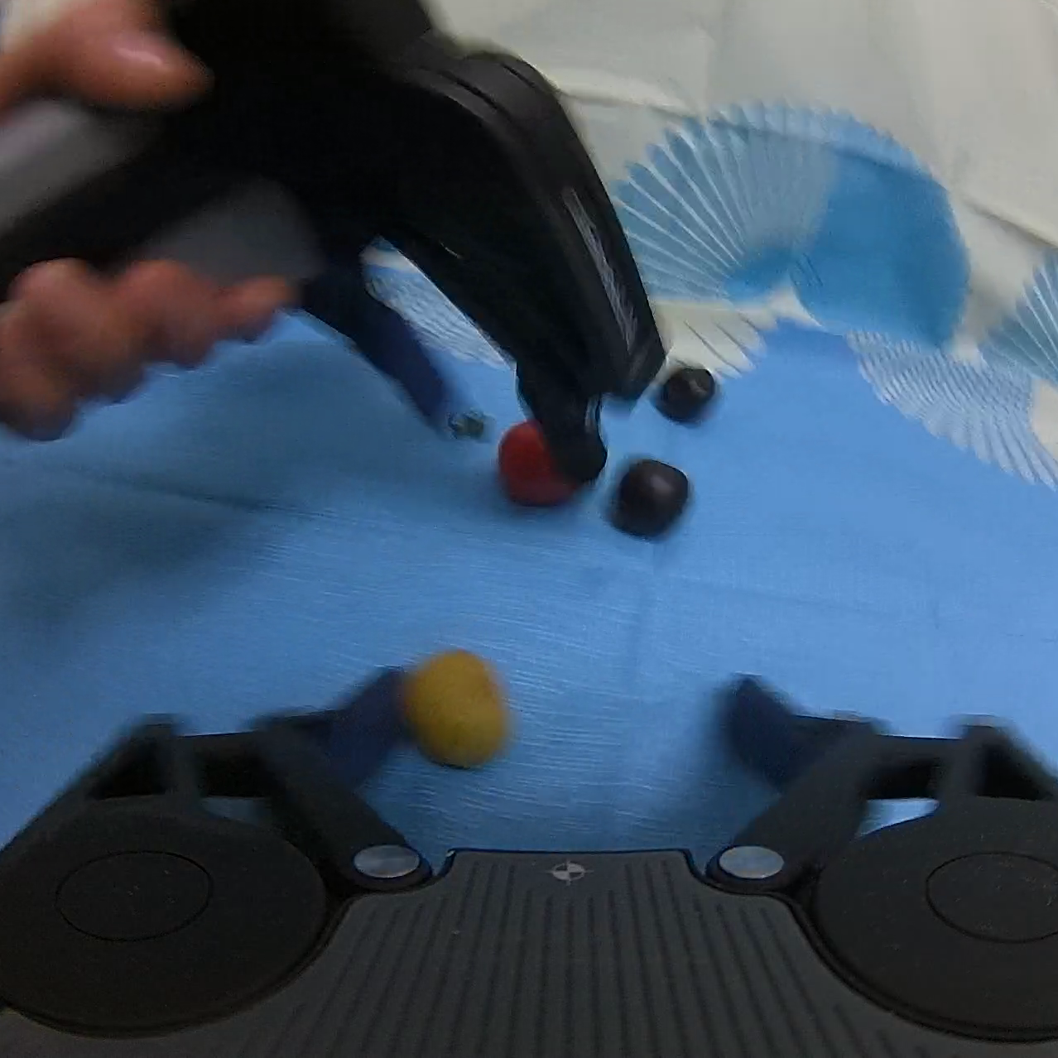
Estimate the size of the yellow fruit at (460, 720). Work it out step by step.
True size ≈ 2.8 cm
Opposite edges: (431, 658), (480, 763)
Apparent size = sqrt((480 - 431)^2 + (763 - 658)^2) = 116 px
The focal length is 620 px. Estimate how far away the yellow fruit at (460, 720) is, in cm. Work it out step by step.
Distance from the camera = focal length * true size / apparent size = 620 * 2.8 / 116 = 15.0 cm
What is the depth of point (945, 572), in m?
0.204
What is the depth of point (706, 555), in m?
0.203
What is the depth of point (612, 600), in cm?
18.6
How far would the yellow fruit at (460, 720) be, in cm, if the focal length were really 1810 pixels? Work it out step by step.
Distance from the camera = focal length * true size / apparent size = 1810 * 2.8 / 116 = 43.7 cm
